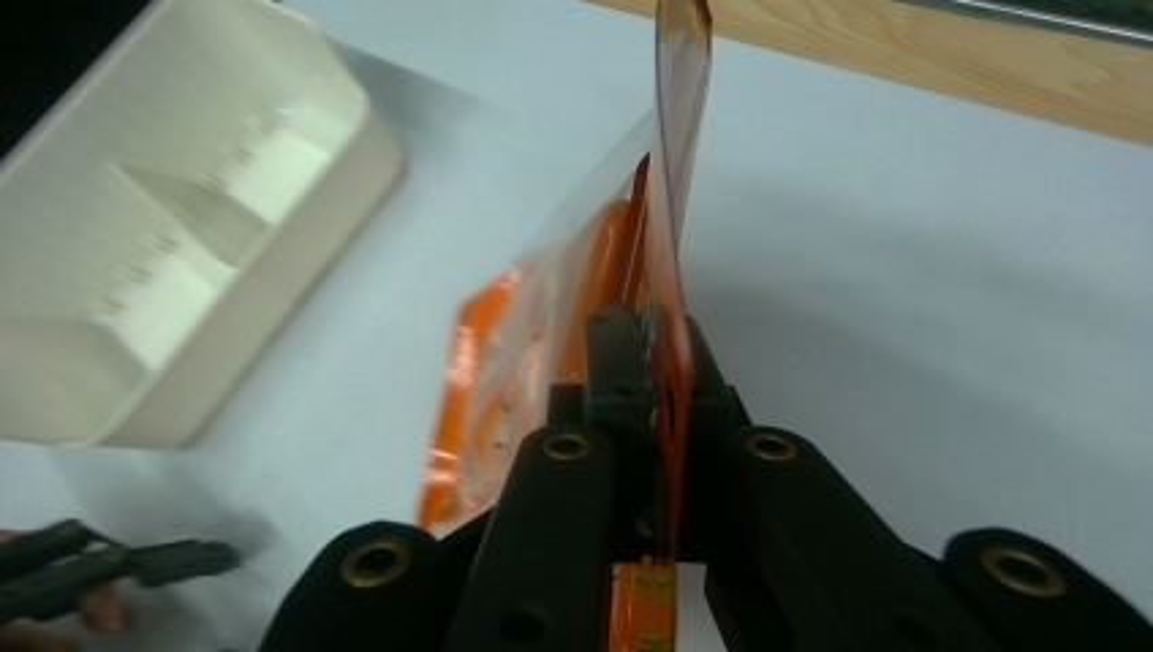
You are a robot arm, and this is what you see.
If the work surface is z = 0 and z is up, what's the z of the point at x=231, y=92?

approximately 0.038 metres

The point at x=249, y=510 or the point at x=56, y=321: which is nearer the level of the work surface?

the point at x=249, y=510

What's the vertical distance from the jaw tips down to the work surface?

approximately 0.147 metres

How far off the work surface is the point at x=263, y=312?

approximately 0.025 metres

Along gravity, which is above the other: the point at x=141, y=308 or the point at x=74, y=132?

the point at x=74, y=132

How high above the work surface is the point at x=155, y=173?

approximately 0.041 metres

